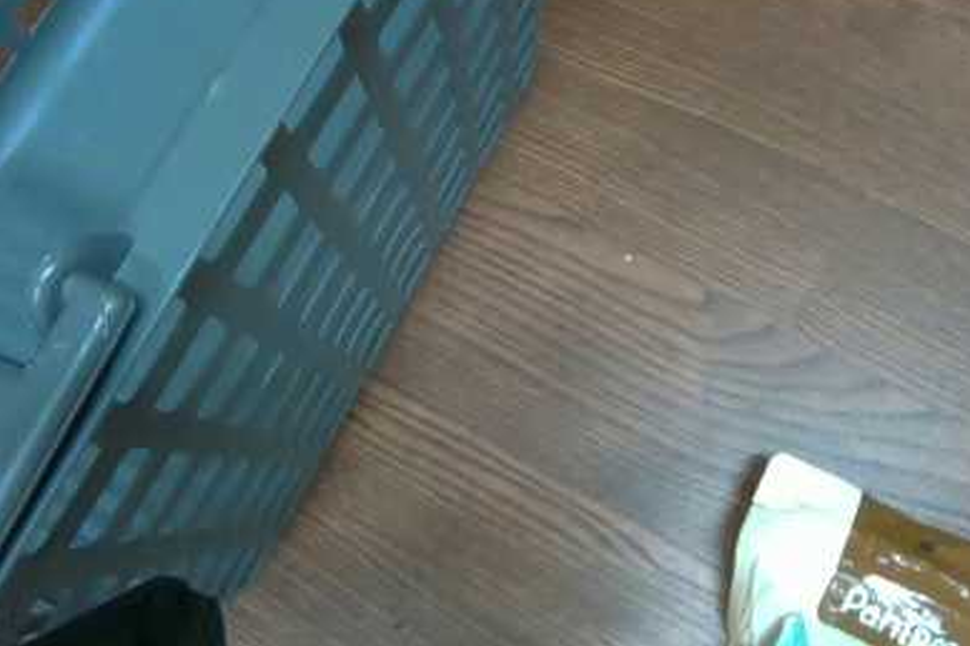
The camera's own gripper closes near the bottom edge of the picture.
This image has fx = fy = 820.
In the left-right direction, the snack bag at (876, 599) is displaced from the claw by 12 cm to the right.
The axial distance from the jaws to the grey slatted basket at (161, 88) is 36 cm.
The lateral correction needed for the grey slatted basket is to the left.
